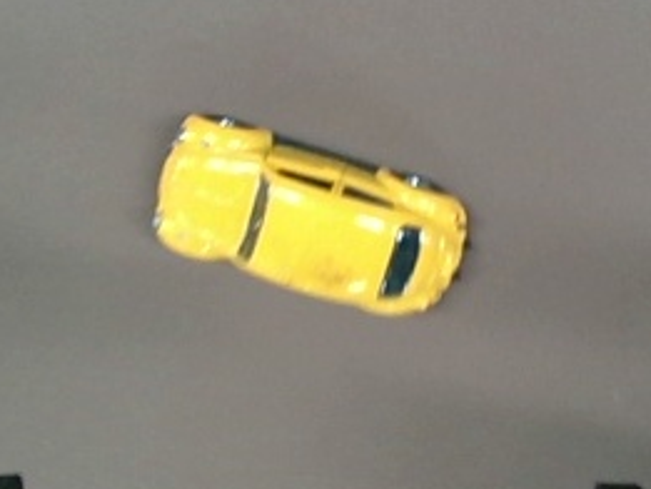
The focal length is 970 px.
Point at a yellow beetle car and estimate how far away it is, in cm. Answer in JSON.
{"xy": [320, 223], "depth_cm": 31.8}
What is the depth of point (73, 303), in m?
0.360
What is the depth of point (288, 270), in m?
0.322
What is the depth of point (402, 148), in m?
0.343
